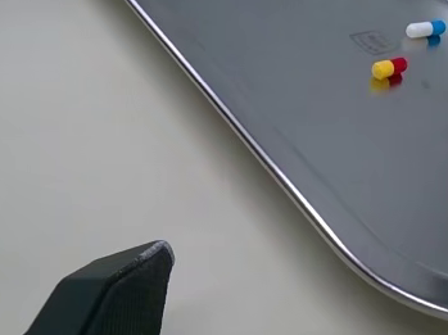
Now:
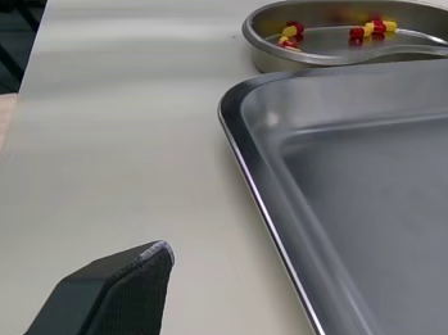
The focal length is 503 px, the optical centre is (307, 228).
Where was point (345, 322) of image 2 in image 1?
[206, 57]
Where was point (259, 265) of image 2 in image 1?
[126, 45]
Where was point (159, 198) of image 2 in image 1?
[14, 2]
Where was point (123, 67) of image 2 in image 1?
out of view
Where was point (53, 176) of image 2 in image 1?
out of view
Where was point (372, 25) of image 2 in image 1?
out of view
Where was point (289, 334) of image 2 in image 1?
[161, 88]
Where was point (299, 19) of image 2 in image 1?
out of view
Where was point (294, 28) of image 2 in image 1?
out of view
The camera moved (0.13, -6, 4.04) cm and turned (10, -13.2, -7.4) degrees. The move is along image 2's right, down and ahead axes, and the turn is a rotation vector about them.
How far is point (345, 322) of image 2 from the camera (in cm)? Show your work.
In image 1: (206, 57)
Lens distortion: small
With the camera's turn undone = (206, 57) rotated by (-10, 13.2, 7.4) degrees = (341, 149)
Shift in y = 149 - 322 = -173 px
Pixels from centre = 149 - 228 = -79 px
Depth = (focal length * move down - pixels from centre * move ahead) / shift = (503 * (-6) - (-79) * 4.04) / (-173) = (-3018 - (-319.16)) / (-173) = -2698.84 / (-173) = 15.6 cm
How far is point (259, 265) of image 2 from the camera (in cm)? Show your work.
In image 1: (126, 45)
Lens distortion: small
With the camera's turn undone = (126, 45) rotated by (-10, 13.2, 7.4) degrees = (271, 133)
Shift in y = 133 - 265 = -132 px
Pixels from centre = 133 - 228 = -95 px
Depth = (focal length * move down - pixels from centre * move ahead) / shift = (503 * (-6) - (-95) * 4.04) / (-132) = (-3018 - (-383.8)) / (-132) = -2634.2 / (-132) = 20.0 cm
